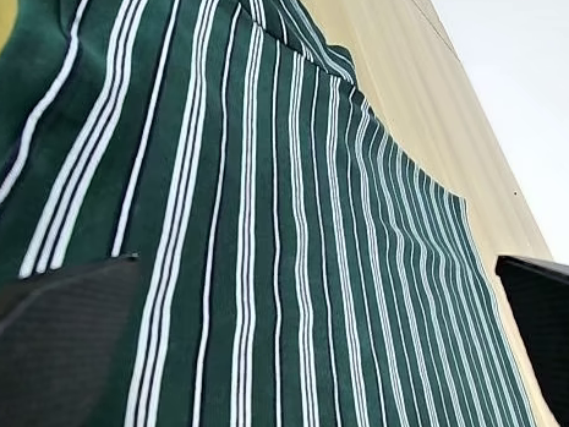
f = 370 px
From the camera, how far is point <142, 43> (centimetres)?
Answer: 17.7 cm
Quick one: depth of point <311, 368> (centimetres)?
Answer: 18.6 cm
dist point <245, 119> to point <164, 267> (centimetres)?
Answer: 10.9 cm
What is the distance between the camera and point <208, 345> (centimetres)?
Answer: 14.7 cm
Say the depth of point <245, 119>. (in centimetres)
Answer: 22.1 cm
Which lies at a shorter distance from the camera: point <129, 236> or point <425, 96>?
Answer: Point <129, 236>
